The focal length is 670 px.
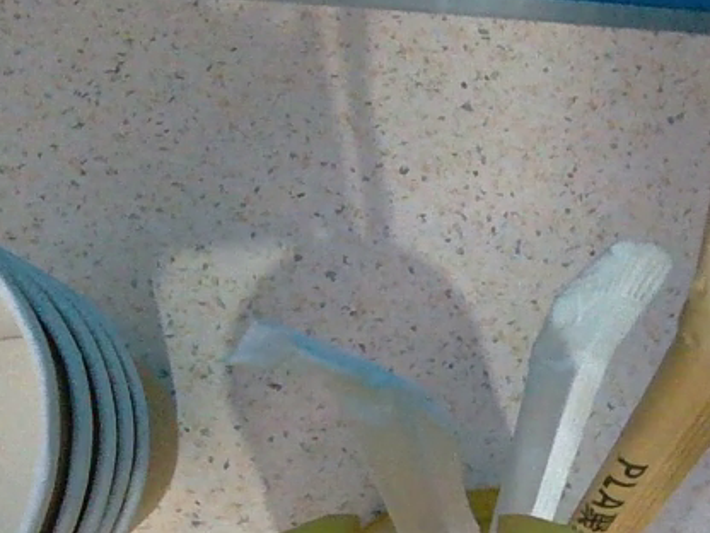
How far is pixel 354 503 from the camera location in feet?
0.781

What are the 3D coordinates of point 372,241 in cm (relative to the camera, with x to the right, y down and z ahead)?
(0.7, -1.0, 26.4)

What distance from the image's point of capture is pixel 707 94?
0.285 meters

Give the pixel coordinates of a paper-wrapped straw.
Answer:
(366,414)

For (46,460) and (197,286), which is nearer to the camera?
(46,460)

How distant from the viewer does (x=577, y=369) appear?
3.56 inches

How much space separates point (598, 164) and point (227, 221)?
6.03 inches

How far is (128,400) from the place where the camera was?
5.76 inches

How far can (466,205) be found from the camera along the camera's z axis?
26.9 centimetres

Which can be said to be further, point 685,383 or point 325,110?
point 325,110

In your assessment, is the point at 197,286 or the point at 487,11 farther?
the point at 487,11

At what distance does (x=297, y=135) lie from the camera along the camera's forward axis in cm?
27.5

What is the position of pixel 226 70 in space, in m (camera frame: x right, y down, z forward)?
(-0.052, -0.079, 0.282)

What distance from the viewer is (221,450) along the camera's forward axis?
0.795 feet

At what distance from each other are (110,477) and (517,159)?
0.202m

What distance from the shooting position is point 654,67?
288 mm

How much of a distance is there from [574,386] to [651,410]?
0.044 feet

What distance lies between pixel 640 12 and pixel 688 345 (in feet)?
0.889
